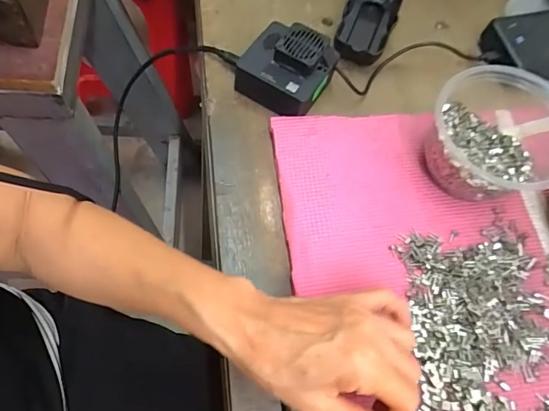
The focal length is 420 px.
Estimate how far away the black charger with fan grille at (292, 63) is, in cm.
40.2
